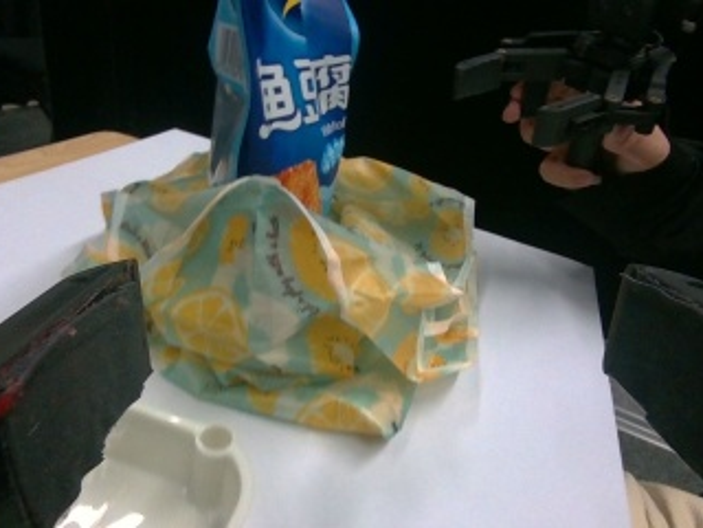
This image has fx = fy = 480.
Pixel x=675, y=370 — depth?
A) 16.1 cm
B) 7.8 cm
B

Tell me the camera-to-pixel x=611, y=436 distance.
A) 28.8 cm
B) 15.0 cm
A

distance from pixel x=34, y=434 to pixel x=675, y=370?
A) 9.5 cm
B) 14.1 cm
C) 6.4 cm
A

